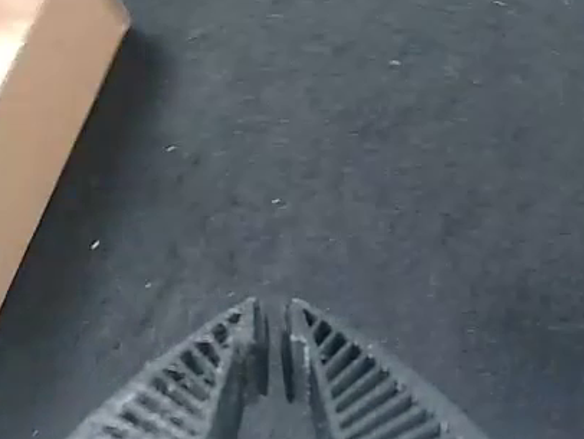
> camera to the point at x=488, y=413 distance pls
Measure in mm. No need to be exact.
196 millimetres
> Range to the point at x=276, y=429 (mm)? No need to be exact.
206 millimetres
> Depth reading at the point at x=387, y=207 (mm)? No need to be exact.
229 millimetres
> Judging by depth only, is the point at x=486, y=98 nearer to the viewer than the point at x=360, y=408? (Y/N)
N
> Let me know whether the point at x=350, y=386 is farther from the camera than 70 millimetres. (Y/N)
Y
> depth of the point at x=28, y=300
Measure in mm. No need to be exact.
240 millimetres
